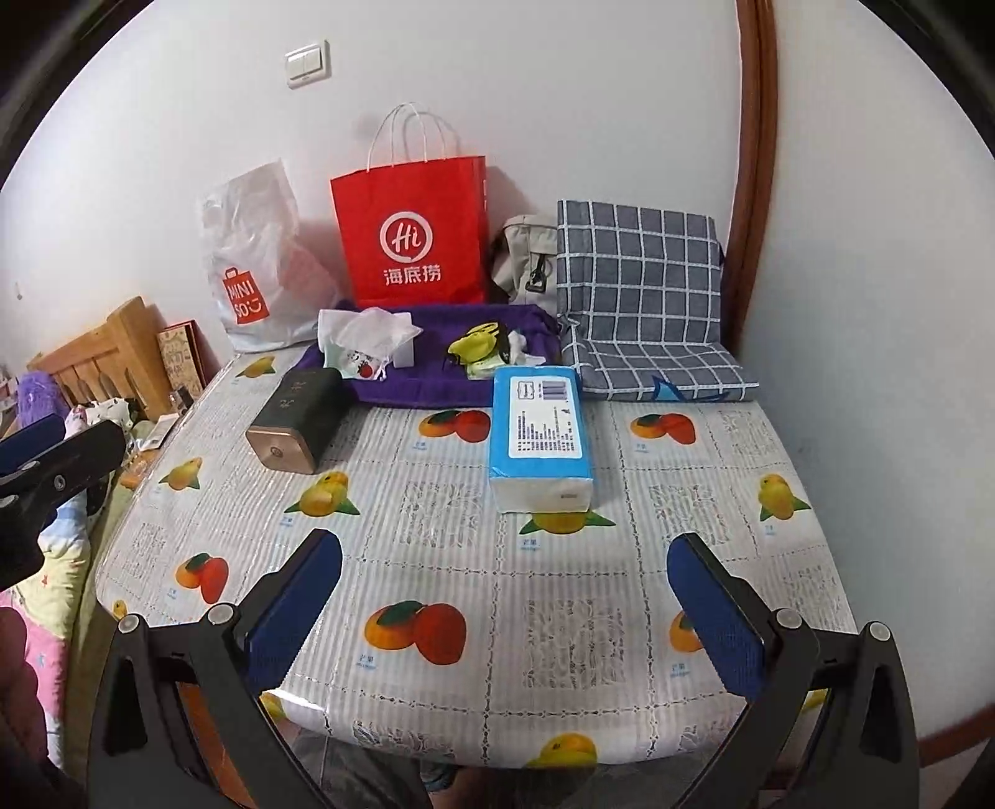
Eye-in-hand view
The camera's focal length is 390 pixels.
What depth direction, closer to the camera or farther from it, takes the red paper bag at (412, 223) to the blue tissue pack? closer
Would a 20 cm gap between the fingers be too small for the blue tissue pack? no
For moving the blue tissue pack to the red paper bag at (412, 223), state the direction in the image: up or down. up
